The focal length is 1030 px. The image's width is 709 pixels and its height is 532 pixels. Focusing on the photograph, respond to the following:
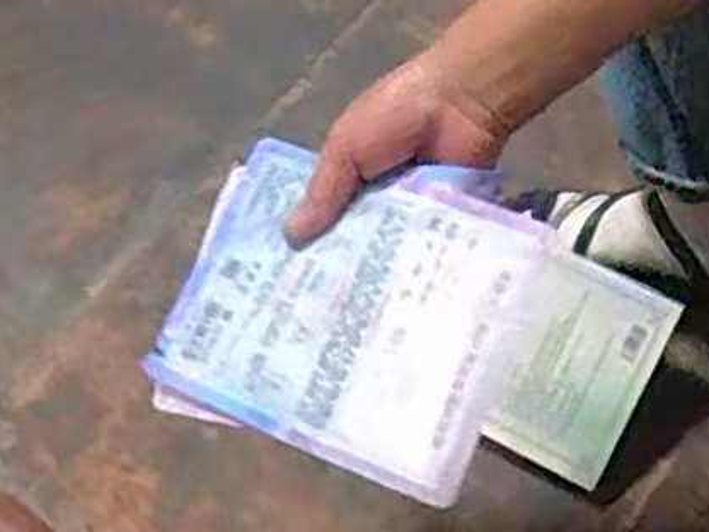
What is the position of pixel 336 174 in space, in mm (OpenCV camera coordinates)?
(-7, -42, 490)

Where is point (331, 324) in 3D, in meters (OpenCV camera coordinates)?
(-0.009, 0.027, 0.474)

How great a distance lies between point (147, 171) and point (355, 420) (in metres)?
0.478

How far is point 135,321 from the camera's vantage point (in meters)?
0.838

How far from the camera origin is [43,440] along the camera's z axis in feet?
2.652

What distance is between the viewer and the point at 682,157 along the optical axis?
62.6 cm

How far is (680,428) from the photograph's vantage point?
712 mm

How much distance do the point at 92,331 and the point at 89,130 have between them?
17.5 cm

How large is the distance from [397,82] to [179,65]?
1.552 ft

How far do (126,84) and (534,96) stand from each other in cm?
53.0

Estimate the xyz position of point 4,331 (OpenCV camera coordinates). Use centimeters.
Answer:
(-26.7, 5.3, 85.1)

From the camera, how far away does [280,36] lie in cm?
90.4

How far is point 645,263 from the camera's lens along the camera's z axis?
2.330ft

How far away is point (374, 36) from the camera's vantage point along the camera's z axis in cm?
91.0

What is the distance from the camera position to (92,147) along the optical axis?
0.897m

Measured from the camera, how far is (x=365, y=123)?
48.5cm
